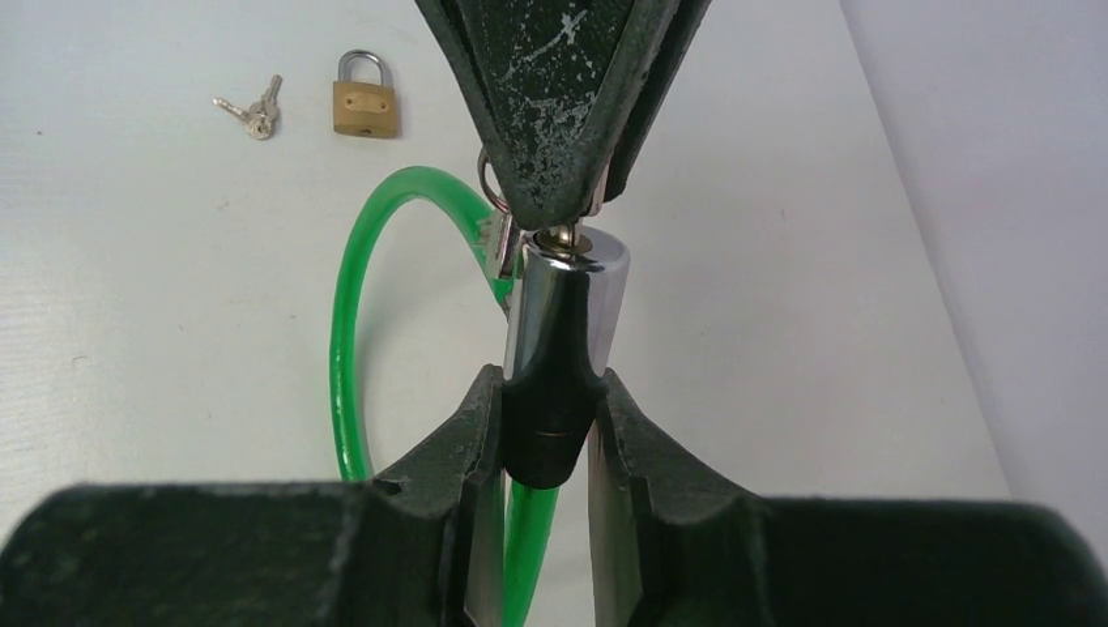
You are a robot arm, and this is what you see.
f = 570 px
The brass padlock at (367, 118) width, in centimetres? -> About 3.6 centimetres, judging by the image.
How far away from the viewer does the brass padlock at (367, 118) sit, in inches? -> Somewhere near 13.5 inches.
